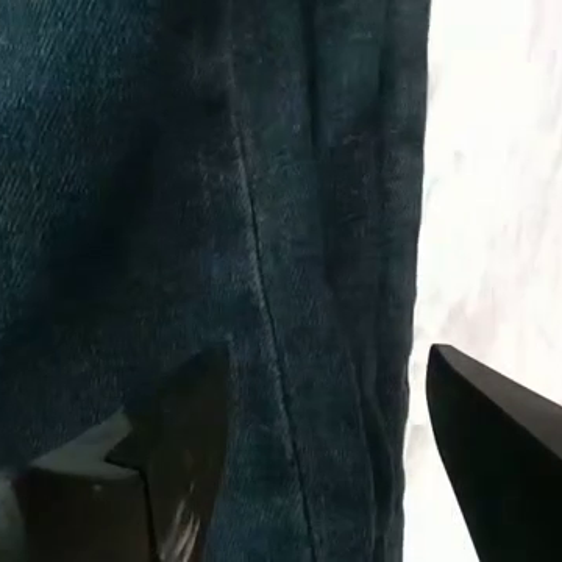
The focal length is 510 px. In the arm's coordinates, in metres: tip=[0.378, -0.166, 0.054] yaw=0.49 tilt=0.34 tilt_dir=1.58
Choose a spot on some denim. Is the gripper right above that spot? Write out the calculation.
Denim: at (100, 181)
Where the gripper would land: (305, 350)
Gap right in the image ≈ -0.049 m
Gap up in the image ≈ 0.041 m
Image right, in the arm's axes = (cos(yaw), sin(yaw)) = (cos(0.49), sin(0.49)) = (0.882, 0.471)
Image up, in the arm's axes = (-sin(yaw), cos(yaw)) = (-0.471, 0.882)
Move = gap right · image right + gap up · image up = -0.049 · (0.882, 0.471) + 0.041 · (-0.471, 0.882) = (-0.063, 0.013) m
Target = tip + move = (0.378, -0.166) + (-0.063, 0.013) = (0.315, -0.153) m
Distance to move = √((-0.063)² + 0.013²) = 0.064 m
Lined up (within 0.02 m)? 0.064 ≥ 0.02, so no
